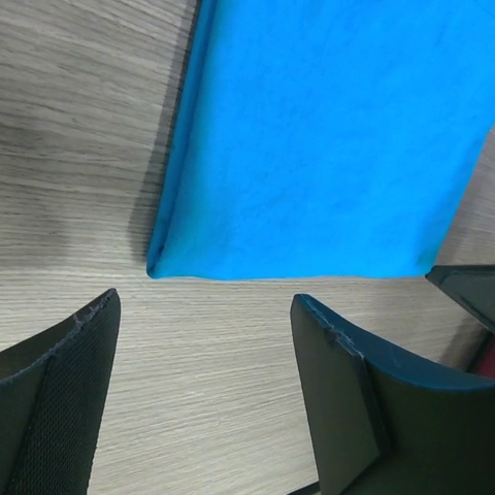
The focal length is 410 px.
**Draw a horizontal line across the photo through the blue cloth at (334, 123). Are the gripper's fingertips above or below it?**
Below

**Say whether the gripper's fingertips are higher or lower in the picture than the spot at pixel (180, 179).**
Lower

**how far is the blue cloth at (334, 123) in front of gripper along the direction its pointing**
About 3.7 in

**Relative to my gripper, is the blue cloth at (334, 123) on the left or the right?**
Right

